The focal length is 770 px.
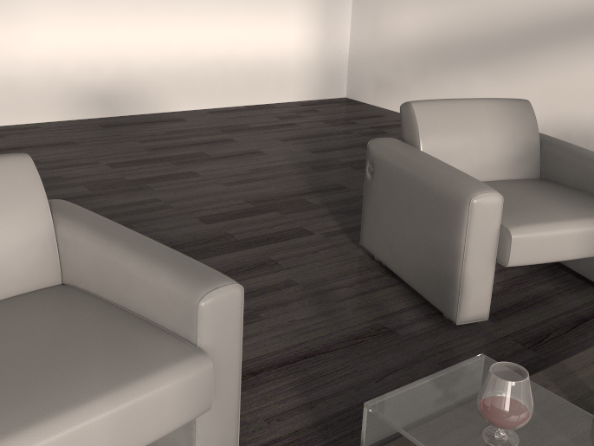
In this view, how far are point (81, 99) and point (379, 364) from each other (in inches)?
152

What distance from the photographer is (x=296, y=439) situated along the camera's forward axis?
2.18 m

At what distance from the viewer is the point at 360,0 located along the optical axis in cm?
678

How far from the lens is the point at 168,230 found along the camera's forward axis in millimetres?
3658

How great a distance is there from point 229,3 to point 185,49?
0.54 meters

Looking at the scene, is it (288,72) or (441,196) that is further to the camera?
(288,72)

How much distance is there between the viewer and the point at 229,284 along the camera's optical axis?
186 centimetres

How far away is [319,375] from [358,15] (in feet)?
16.3

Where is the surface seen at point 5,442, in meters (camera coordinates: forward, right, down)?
(1.46, -0.53, 0.40)

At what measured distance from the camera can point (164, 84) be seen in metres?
6.04

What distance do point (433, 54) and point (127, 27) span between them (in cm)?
242

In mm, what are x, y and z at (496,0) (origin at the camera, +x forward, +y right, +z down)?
(5564, 1493, -1664)

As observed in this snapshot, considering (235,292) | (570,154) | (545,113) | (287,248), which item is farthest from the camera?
(545,113)

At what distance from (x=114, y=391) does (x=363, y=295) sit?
1.59 metres

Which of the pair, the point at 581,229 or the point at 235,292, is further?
the point at 581,229

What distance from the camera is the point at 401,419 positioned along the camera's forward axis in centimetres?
167

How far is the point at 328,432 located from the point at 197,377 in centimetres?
61

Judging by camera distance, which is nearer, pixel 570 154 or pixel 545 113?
pixel 570 154

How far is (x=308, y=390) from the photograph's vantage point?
2.42 m

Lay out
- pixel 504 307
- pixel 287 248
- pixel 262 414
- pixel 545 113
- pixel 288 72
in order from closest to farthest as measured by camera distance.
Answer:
pixel 262 414 < pixel 504 307 < pixel 287 248 < pixel 545 113 < pixel 288 72

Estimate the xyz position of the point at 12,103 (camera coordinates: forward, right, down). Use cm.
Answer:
(541, -197, -83)

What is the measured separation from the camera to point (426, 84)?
6296mm

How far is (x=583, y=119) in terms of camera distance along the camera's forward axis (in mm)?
5150
